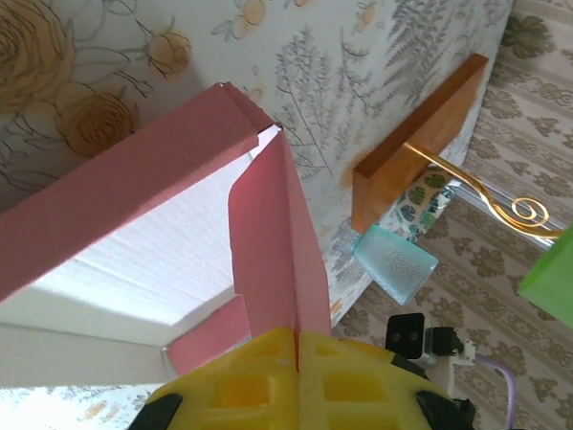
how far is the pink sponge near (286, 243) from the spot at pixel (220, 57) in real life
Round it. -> not in this picture
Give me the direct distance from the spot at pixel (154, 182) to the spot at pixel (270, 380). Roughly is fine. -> 70 mm
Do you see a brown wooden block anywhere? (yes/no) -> yes
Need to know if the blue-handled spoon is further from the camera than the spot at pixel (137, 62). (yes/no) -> not in the image
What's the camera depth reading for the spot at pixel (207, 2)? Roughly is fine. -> 146 mm
